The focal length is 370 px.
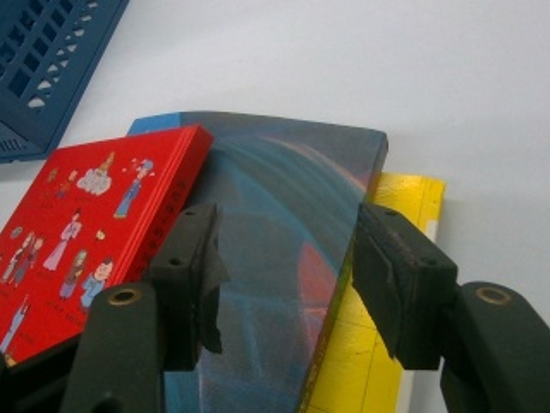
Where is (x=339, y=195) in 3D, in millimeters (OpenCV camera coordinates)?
(27, -5, 157)

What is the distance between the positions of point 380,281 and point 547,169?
13.3 centimetres

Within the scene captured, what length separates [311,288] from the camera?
143 mm

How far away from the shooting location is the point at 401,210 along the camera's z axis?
0.165m

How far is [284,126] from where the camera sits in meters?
0.182

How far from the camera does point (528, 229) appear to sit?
16.1 cm

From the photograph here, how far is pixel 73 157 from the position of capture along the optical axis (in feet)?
0.798

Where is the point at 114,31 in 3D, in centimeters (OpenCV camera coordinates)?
(-15.9, -17.3, 35.9)

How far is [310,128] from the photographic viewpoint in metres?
0.177

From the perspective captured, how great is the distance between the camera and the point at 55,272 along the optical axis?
17.8 cm

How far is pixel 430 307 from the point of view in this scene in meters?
0.072

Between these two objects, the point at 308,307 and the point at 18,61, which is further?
the point at 18,61

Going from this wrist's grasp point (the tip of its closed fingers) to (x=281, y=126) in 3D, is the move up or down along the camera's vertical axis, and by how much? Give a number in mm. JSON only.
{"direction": "up", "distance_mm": 46}

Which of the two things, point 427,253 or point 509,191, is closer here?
point 427,253

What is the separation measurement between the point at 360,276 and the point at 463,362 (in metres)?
0.034

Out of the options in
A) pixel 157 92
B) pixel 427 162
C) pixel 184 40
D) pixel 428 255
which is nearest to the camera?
pixel 428 255

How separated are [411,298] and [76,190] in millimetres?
202

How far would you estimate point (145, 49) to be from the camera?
32.6 cm

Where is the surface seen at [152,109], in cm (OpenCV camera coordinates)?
(-9.4, -7.4, 28.0)

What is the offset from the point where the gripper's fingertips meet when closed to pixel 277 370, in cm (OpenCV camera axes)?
(-0.2, 5.2, 2.0)

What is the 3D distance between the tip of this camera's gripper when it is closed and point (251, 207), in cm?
5.5

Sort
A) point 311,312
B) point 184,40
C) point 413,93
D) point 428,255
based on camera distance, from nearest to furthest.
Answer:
point 428,255 → point 311,312 → point 413,93 → point 184,40

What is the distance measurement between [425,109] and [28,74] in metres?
0.287

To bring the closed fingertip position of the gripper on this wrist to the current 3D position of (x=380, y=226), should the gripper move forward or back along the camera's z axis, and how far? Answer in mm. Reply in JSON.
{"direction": "back", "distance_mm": 25}

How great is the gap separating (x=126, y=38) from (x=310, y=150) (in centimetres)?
27.0

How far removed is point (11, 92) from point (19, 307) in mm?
174

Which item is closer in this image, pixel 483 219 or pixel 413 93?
pixel 483 219
